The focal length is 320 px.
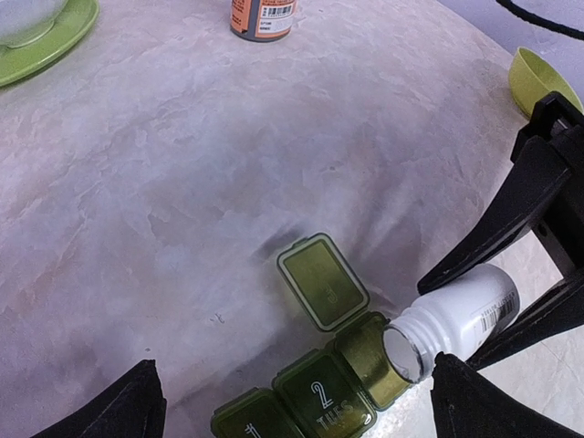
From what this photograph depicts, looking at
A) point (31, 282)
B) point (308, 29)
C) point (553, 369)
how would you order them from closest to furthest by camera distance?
point (31, 282)
point (553, 369)
point (308, 29)

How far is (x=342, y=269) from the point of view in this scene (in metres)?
0.145

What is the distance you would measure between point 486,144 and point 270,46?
205 millimetres

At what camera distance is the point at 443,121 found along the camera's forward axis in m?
0.243

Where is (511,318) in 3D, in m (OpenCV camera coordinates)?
(0.088, 0.039, 0.105)

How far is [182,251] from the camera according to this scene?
0.498ft

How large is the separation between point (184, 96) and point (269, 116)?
6.0cm

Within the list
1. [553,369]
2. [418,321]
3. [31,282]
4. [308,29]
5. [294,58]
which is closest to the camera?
[418,321]

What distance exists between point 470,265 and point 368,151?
11.5 cm

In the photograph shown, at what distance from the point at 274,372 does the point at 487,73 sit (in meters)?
0.396

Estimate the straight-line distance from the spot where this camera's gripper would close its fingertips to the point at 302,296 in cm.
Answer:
4.5

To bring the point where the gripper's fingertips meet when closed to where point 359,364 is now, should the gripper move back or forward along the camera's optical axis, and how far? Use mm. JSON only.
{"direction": "forward", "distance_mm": 29}

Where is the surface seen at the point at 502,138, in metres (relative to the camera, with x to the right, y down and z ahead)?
(0.201, -0.078, 0.258)

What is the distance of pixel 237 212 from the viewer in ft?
0.550

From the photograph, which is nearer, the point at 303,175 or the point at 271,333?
the point at 271,333

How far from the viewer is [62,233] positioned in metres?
0.141

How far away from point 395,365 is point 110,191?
16.3cm

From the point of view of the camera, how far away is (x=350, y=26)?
0.939 feet

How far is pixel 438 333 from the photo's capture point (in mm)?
99

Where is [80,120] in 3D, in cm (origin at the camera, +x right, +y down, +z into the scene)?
(-13.9, -6.5, 17.3)

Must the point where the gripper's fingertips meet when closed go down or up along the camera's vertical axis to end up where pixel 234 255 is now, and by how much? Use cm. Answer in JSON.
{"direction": "up", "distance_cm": 3.3}

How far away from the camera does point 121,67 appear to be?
0.658 feet

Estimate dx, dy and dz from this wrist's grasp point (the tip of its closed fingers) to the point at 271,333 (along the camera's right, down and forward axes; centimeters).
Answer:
(-1.1, 0.2, 4.9)

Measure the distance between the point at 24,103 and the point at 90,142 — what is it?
0.085 meters

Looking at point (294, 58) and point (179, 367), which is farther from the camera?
point (294, 58)

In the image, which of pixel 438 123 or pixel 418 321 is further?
pixel 438 123

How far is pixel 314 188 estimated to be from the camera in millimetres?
184
